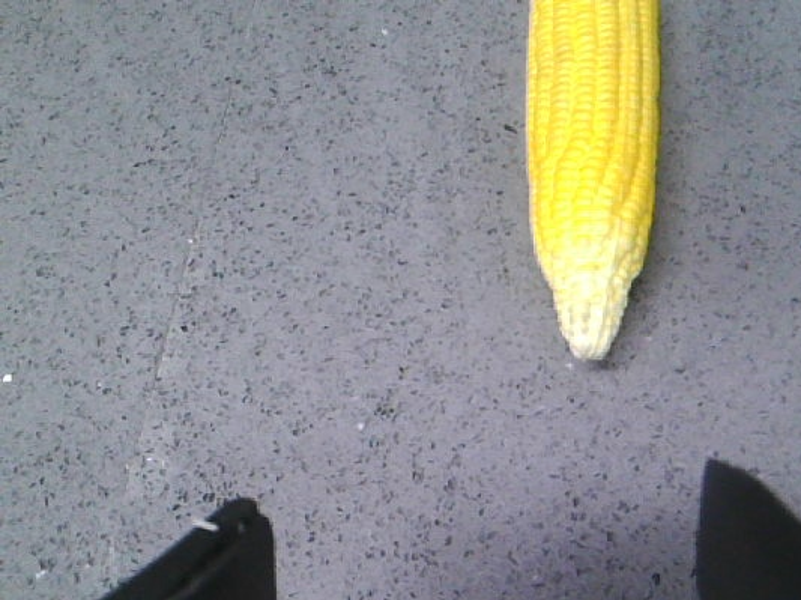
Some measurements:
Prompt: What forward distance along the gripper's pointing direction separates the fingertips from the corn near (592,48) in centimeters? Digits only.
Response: 19.5

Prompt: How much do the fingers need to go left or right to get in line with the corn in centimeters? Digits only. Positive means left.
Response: -3.8

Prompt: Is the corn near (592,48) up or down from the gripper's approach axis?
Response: up

